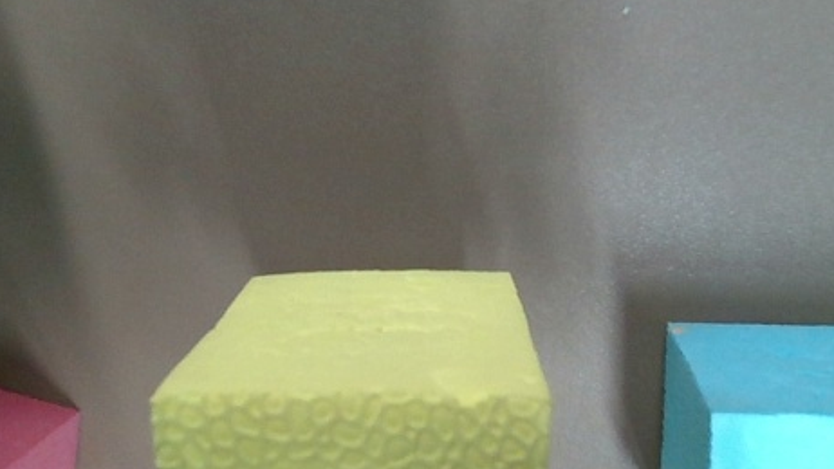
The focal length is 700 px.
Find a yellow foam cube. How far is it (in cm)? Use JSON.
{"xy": [352, 430], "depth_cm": 10.4}
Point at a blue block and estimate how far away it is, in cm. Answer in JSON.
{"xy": [833, 441], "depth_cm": 14.1}
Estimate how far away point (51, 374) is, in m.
0.23
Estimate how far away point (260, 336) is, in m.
0.12
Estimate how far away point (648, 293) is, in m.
0.20
